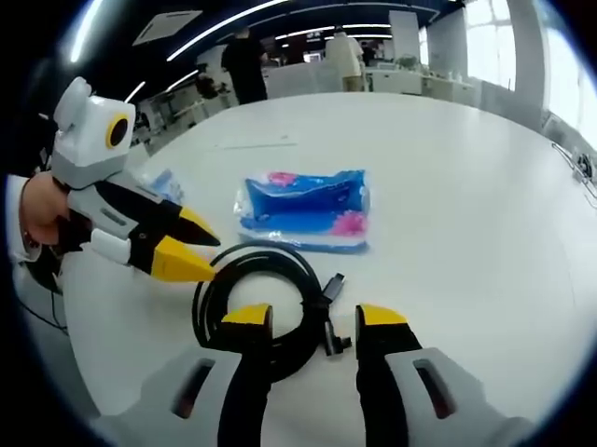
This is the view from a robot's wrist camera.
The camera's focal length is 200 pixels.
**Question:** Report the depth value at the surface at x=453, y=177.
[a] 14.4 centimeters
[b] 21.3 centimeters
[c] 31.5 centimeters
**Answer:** b

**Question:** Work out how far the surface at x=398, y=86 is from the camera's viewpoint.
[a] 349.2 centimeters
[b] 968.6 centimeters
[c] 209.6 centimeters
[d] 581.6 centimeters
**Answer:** c

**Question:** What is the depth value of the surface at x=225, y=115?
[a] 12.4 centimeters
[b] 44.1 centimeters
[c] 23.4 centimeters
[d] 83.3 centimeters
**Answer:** d

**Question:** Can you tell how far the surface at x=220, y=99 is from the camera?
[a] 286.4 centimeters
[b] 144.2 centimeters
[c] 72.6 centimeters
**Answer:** a

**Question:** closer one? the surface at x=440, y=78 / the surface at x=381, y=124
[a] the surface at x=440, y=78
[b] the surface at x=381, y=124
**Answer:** b

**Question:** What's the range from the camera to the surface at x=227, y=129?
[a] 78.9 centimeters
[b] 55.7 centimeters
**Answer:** b

